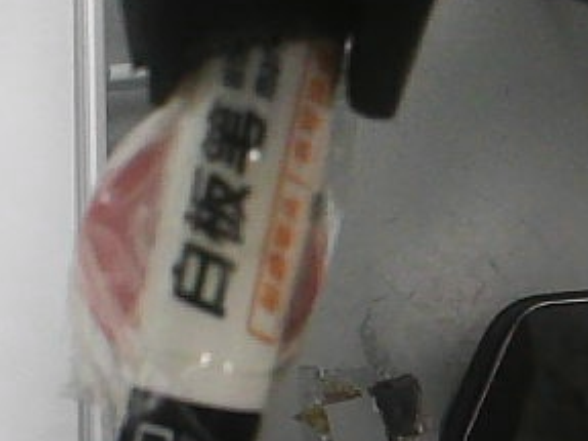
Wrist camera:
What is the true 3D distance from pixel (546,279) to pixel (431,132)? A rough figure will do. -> 21 cm.
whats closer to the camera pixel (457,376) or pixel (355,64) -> Pixel (355,64).
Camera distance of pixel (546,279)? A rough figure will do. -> 112 cm.
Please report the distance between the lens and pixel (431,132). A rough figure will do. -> 118 cm.
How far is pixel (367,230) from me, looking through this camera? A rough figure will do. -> 115 cm.
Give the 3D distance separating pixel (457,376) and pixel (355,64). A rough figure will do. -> 102 cm.
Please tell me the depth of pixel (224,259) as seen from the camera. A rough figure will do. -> 10 cm.
